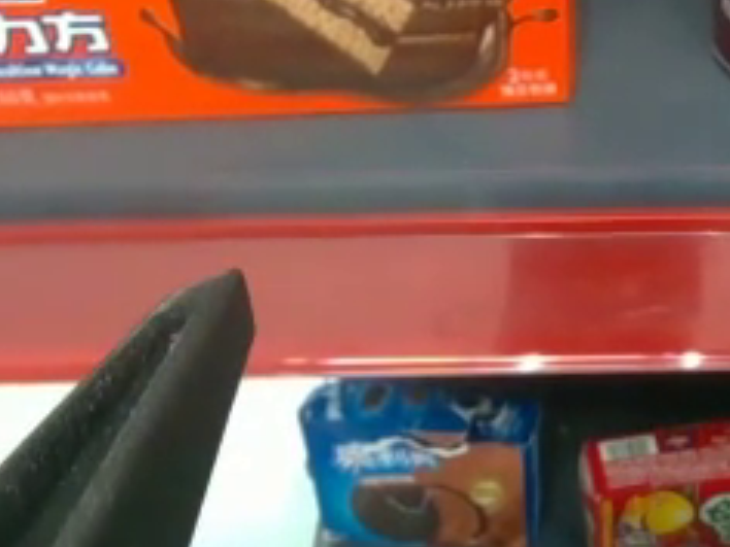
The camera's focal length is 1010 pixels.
Given the point at x=106, y=390 and the point at x=208, y=159, the farther one from the lens is the point at x=208, y=159.
The distance from the point at x=326, y=233 to the point at x=648, y=496 is 34.5 centimetres.
The distance from the camera to the point at x=44, y=239 comes out to 26.0 centimetres.
